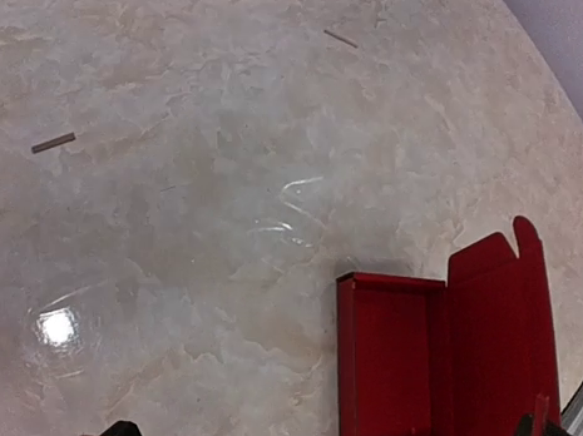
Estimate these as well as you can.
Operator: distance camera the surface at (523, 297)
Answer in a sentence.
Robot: Judging by eye, the surface at (523, 297) is 22.7 centimeters from the camera.
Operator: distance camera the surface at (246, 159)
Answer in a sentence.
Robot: Judging by eye, the surface at (246, 159) is 31.0 centimeters from the camera.
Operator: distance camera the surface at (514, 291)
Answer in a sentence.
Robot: Judging by eye, the surface at (514, 291) is 23.4 centimeters from the camera.
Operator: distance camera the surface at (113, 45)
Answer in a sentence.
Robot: Judging by eye, the surface at (113, 45) is 30.0 centimeters from the camera.
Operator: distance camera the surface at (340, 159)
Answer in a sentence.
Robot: Judging by eye, the surface at (340, 159) is 34.3 centimeters from the camera.
